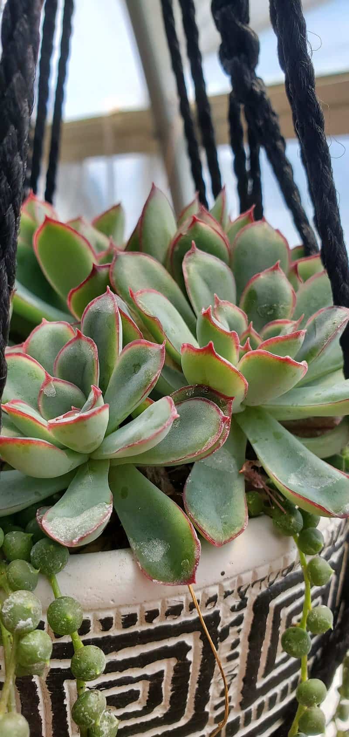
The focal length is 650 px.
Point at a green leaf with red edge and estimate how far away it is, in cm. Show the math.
Pixel: (218, 492)
Edge pixels: (211, 541), (233, 422)
Span in pixels = sqrt((233 - 211)^2 + (541 - 422)^2) = 121 px
Real span: about 4.3 cm
Depth = focal length * real span / span in pixels = 650 * 4.3 / 121 = 23.1 cm
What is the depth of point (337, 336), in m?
0.250
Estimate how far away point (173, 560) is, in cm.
20.9
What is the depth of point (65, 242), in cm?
29.9
